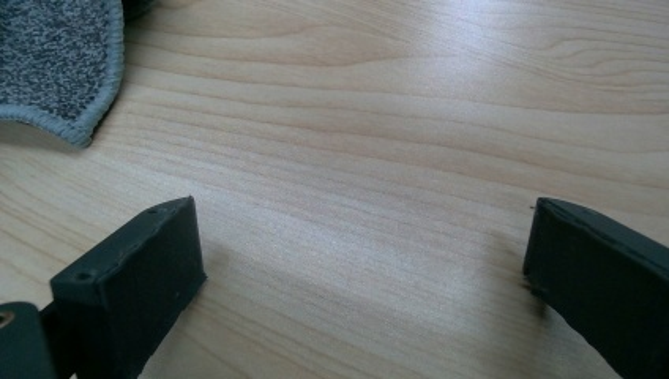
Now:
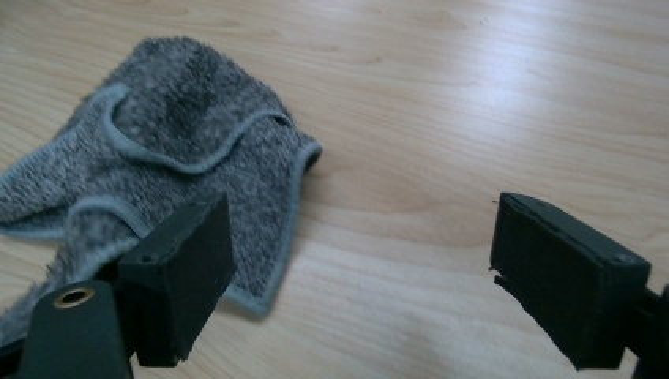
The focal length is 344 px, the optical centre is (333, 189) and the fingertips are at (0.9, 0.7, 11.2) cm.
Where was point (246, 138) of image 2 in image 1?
out of view
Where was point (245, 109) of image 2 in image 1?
out of view
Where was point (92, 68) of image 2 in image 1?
out of view
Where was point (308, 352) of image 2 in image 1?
[135, 179]
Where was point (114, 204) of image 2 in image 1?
out of view
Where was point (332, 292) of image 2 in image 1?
[178, 119]
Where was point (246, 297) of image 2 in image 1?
[51, 119]
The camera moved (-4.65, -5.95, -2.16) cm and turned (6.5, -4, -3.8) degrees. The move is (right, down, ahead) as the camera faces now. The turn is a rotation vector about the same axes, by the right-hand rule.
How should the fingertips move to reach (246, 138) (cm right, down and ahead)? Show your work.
Match in image 1: out of view, so can't triangulate
Depth by eye ≈ 16.8 cm
Right of the camera = (x - centre x) * depth / focal length = (246 - 333) * 16.8 / 344 = -4.2 cm
Down from the camera = (y - centre y) * depth / focal length = (138 - 189) * 16.8 / 344 = -2.5 cm
From the fingertips = (right, down, depth) - fingertips = (-4.2, -2.5, 16.8) - (0.9, 0.7, 11.2) = (-5.1, -3.2, 5.6) cm
Between the fingers? no
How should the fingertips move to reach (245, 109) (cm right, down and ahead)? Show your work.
Match in image 1: out of view, so can't triangulate
Depth by eye ≈ 17.3 cm
Right of the camera = (x - centre x) * depth / focal length = (245 - 333) * 17.3 / 344 = -4.4 cm
Down from the camera = (y - centre y) * depth / focal length = (109 - 189) * 17.3 / 344 = -4.0 cm
From the fingertips = (right, down, depth) - fingertips = (-4.4, -4.0, 17.3) - (0.9, 0.7, 11.2) = (-5.3, -4.7, 6.1) cm
Between the fingers? no
